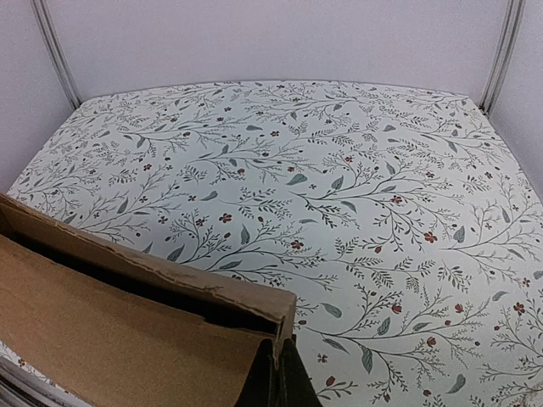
1. How much farther from the viewer is the spot at pixel 313,142 than the spot at pixel 510,283? Tell me briefly.
20.7 centimeters.
2. Verify: the paper box at 110,339 has smaller depth from the camera than the spot at pixel 460,204.
Yes.
3. Is the spot at pixel 363,153 in excess of 20 centimeters from the lens?
Yes.
4. Camera distance of the spot at pixel 198,60? Tell me briefly.
It's roughly 64.6 centimeters from the lens.
5. Determine whether the spot at pixel 66,327 or the spot at pixel 210,236 is closer to the camera. Tell me briefly.
Should be the spot at pixel 66,327.
6. need distance the spot at pixel 363,153 to the spot at pixel 210,236
Tell me briefly.
Estimated: 28.0 centimeters.
7. Any idea how far the paper box at 110,339 is from the spot at pixel 198,60? Tell me briefly.
68.6 centimeters
